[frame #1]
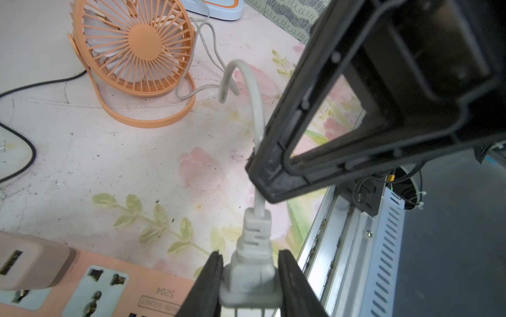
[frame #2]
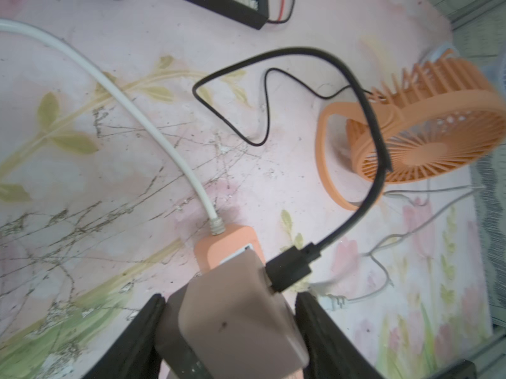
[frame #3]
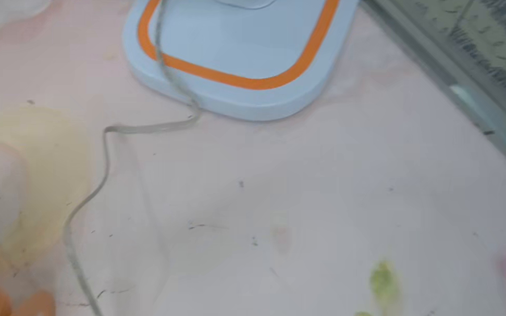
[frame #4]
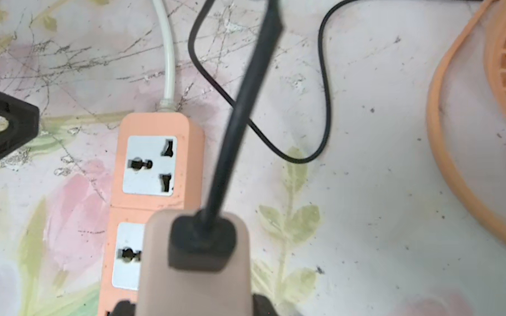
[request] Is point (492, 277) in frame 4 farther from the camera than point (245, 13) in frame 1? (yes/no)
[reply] No
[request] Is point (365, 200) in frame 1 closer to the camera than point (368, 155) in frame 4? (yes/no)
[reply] No
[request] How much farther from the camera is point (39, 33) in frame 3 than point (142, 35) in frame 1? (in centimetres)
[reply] 13.1 centimetres
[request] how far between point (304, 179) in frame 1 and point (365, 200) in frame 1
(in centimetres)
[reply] About 28.7 centimetres
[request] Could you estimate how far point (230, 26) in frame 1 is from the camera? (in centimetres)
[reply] About 45.1 centimetres
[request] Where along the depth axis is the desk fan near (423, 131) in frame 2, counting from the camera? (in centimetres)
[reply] About 21.9 centimetres
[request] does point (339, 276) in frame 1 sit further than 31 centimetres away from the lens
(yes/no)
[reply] No
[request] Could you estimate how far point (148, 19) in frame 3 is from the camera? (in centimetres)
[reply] About 32.3 centimetres
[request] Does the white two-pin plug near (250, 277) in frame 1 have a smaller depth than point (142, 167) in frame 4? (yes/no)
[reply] Yes
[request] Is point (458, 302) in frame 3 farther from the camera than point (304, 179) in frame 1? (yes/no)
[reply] Yes
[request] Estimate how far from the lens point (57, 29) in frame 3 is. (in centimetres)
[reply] About 34.9 centimetres
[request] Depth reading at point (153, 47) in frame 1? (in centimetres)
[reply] About 22.9 centimetres
